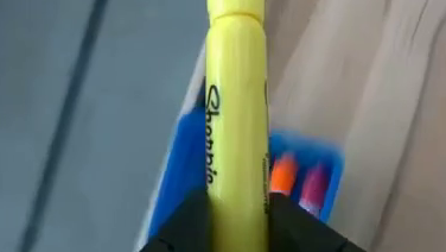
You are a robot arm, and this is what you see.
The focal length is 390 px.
If I'm looking through this camera, how far away is the yellow marker @ [236, 103]? I need it in cm. Digits only.
Answer: 9.7
Not the pixel distance, the real one: how far is the blue bin @ [303, 150] from the yellow marker @ [236, 103]? I need it in cm. Digits only.
Answer: 16.5
Does the camera see the blue bin @ [303, 150] from a shorter distance than point [13, 241]?
Answer: yes
Need to know the nearer one: point [47, 249] or point [279, 48].
Answer: point [279, 48]
Work out how far point [8, 89] is from the camera's viewpoint. I need it in cm. Digits only.
Answer: 169.6
how far apart point [297, 182] and point [13, 241]
I need it in cm. Digits only.
Answer: 167.7
40 centimetres — is point [297, 182] closer than that to the camera?
Answer: yes
Point [112, 174] nearer to the lens than point [203, 239]?
Answer: no
